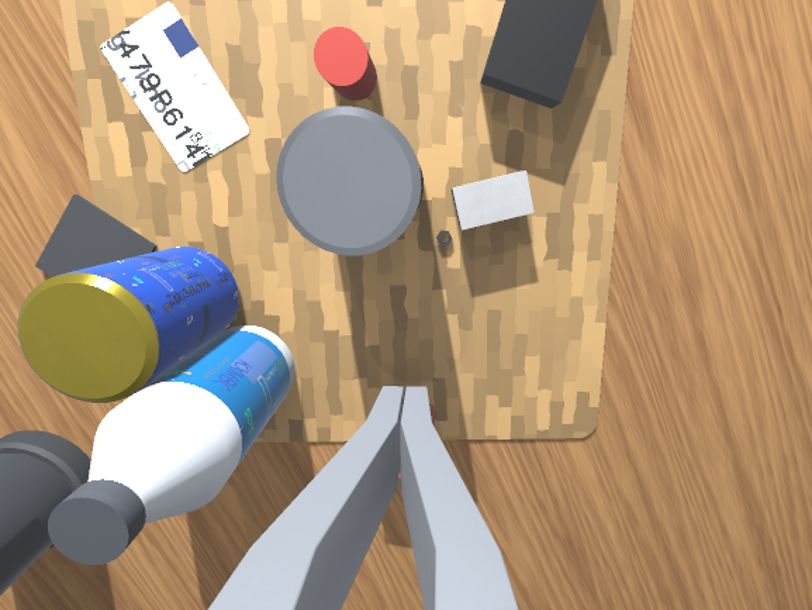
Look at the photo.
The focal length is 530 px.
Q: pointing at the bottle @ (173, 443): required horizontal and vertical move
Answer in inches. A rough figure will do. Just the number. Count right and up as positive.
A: (-4, -2)
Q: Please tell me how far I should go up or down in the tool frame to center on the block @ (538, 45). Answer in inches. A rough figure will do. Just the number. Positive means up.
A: +6
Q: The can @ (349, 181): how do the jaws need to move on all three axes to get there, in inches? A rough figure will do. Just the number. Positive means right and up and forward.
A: (-1, +3, +4)
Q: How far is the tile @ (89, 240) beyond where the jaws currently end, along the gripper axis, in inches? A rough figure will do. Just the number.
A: 8
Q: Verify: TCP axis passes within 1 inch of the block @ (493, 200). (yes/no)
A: no
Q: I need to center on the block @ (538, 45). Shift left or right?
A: right
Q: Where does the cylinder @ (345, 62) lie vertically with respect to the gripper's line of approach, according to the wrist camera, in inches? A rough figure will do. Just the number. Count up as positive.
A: +5
